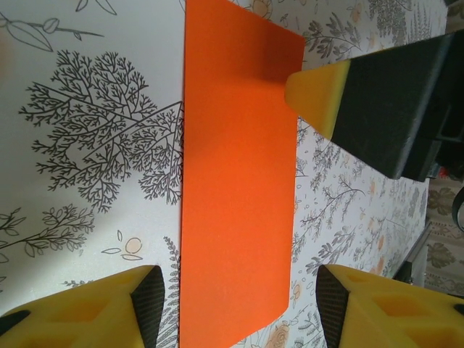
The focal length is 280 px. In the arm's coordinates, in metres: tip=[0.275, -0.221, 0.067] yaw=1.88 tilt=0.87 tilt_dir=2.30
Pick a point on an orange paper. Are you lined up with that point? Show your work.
Orange paper: pixel (241, 138)
Where the gripper would land if it went straight down: (155, 239)
Gap right in the image ≈ 0.057 m
Gap up in the image ≈ 0.046 m
Image right, in the arm's axes = (cos(yaw), sin(yaw)) = (cos(1.88), sin(1.88)) = (-0.304, 0.953)
Image up, in the arm's axes = (-sin(yaw), cos(yaw)) = (-0.953, -0.304)
Move = gap right * image right + gap up * image up = 0.057 * (-0.304, 0.953) + 0.046 * (-0.953, -0.304) = (-0.061, 0.040) m
Goal = tip + move = (0.275, -0.221) + (-0.061, 0.040) = (0.214, -0.181) m
Length of the move = sqrt((-0.061)^2 + 0.040^2) = 0.073 m
Lined up (within 0.02 m)? 0.073 >= 0.02, so no
